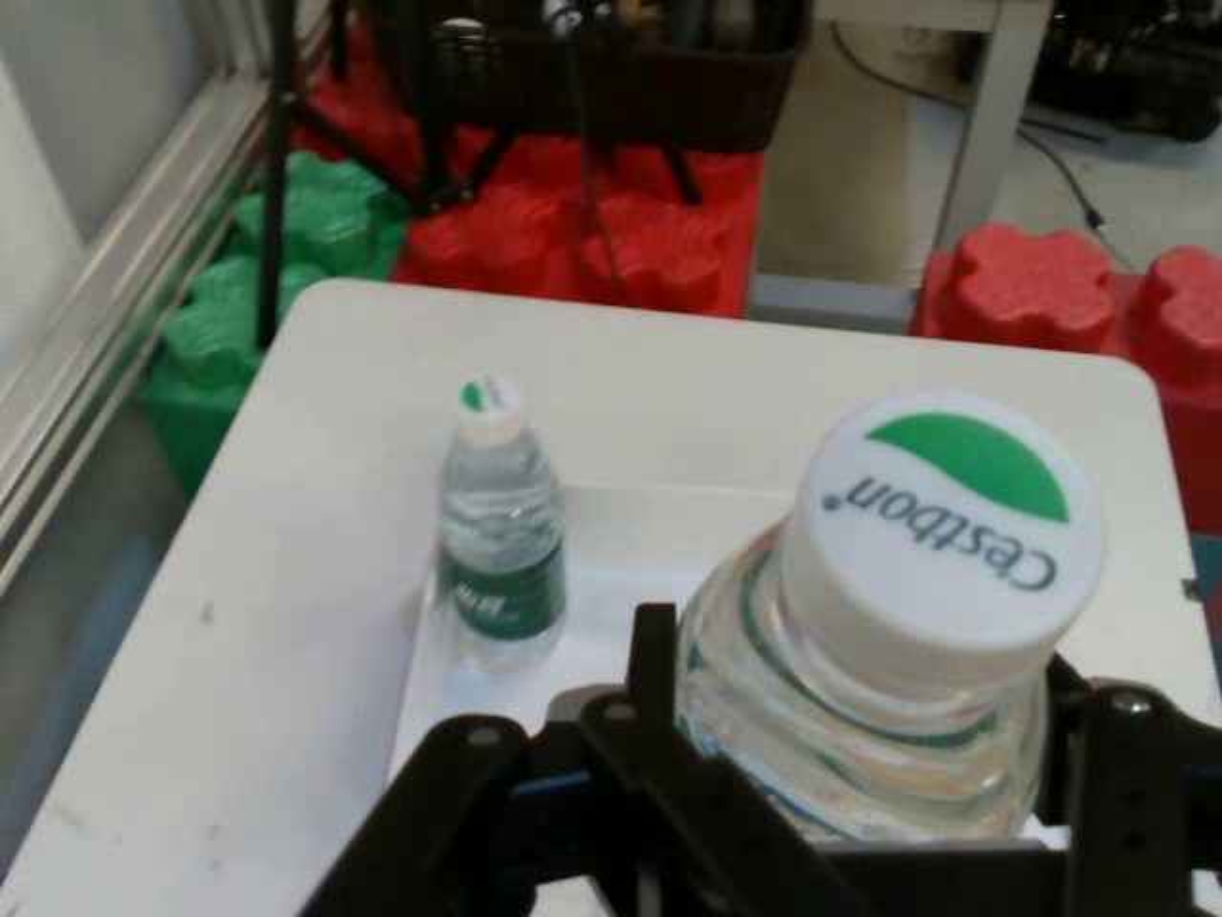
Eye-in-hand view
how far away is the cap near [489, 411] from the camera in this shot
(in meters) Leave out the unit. 0.501
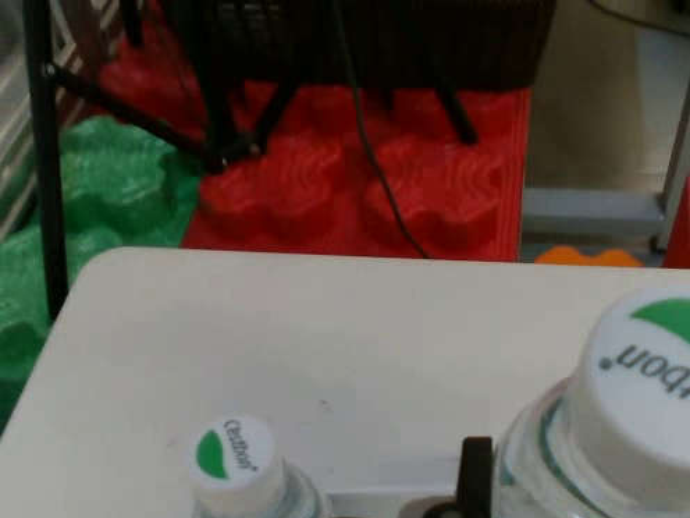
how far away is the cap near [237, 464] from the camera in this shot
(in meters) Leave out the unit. 0.286
